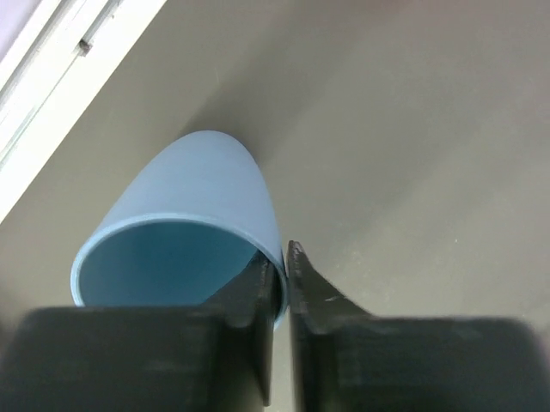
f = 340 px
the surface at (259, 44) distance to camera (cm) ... 19.4
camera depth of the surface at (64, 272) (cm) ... 23.5
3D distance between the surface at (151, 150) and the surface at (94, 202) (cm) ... 5.4
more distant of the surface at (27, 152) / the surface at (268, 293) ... surface at (27, 152)
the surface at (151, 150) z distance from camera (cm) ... 21.1
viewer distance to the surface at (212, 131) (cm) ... 20.3
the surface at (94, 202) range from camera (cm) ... 22.1
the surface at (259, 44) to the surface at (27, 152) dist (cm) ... 16.4
